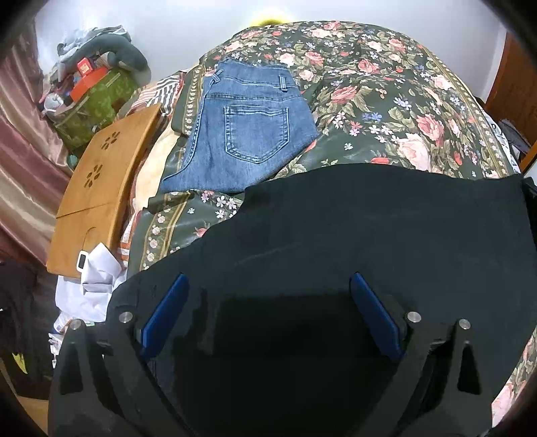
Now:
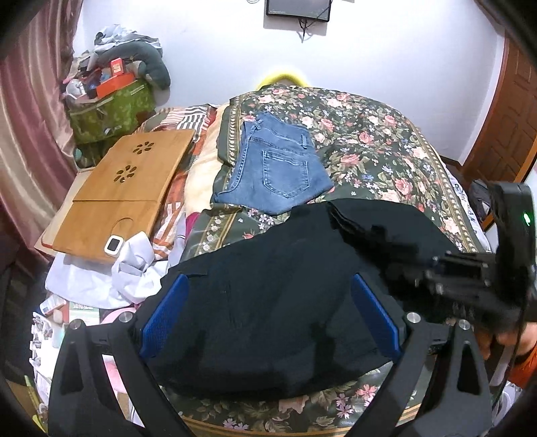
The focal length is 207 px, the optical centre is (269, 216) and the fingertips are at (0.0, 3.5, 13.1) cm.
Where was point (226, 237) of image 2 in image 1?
[172, 239]
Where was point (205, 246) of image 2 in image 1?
[149, 255]
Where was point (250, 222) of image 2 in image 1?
[204, 211]
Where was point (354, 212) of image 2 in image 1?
[337, 191]
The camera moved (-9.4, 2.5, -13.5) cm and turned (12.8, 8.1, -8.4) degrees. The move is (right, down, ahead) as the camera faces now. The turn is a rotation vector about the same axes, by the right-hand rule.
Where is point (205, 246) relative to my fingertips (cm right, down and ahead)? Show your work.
In image 1: (149, 255)
Lens distortion: too large to triangulate
Depth by eye ~ 33.4 cm
Right of the camera ~ -10.8 cm
Down from the camera ~ 5.0 cm
Offset = (right, down, depth) - fingertips = (-10.8, 5.0, 33.4) - (0.0, 3.5, 13.1) = (-10.8, 1.5, 20.3) cm
Between the fingers? no
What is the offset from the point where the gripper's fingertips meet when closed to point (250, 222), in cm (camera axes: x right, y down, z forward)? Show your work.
In image 1: (204, 211)
Lens distortion: small
Corrected for the turn = (204, 211) rotated by (-12.8, -8.1, 8.4) degrees = (167, 246)
Shift in x = 167 - 250 = -83 px
Pixels from centre = 167 - 269 = -102 px
Depth = (focal length * move right - pixels from centre * move ahead) / shift = (207 * (-9.4) - (-102) * (-13.5)) / (-83) = (-1945.8 - 1377) / (-83) = -3322.8 / (-83) = 40.0 cm
Right of the camera = (x - centre x) * depth / focal length = (250 - 269) * 40.0 / 207 = -3.7 cm
Down from the camera = (y - centre y) * depth / focal length = (222 - 216) * 40.0 / 207 = 1.2 cm
Offset = (right, down, depth) - fingertips = (-3.7, 1.2, 40.0) - (0.0, 3.5, 13.1) = (-3.7, -2.3, 26.9) cm
Between the fingers? no
